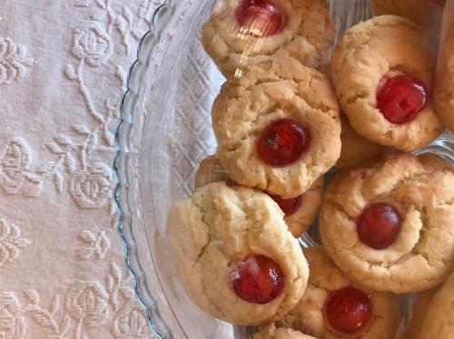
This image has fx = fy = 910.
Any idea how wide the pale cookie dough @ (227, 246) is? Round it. About 0.05 m across.
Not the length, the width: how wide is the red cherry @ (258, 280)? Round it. Maybe 0.02 m.
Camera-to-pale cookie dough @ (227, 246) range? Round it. Close to 0.33 m.
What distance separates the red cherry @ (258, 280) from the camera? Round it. Somewhere near 0.32 m.
